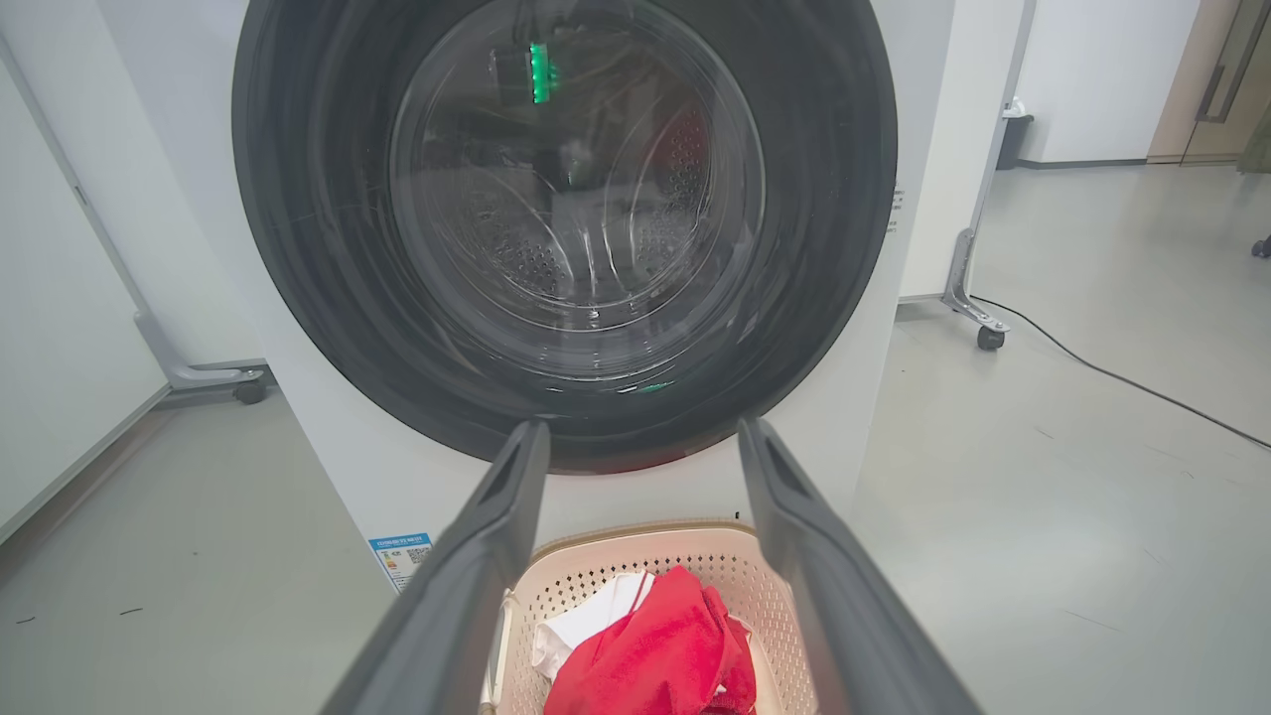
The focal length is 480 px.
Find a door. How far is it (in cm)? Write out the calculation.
Pixel: (327, 249)
Edges: (253, 237), (882, 237)
Span in pixels = 882 - 253 = 629 px
True span: about 45.1 cm
Depth = focal length * true span / span in pixels = 480 * 45.1 / 629 = 34.4 cm
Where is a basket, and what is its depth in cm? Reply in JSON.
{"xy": [587, 571], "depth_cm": 49.4}
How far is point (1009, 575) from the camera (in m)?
0.56
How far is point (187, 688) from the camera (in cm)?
50.2
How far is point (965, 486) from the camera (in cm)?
69.5
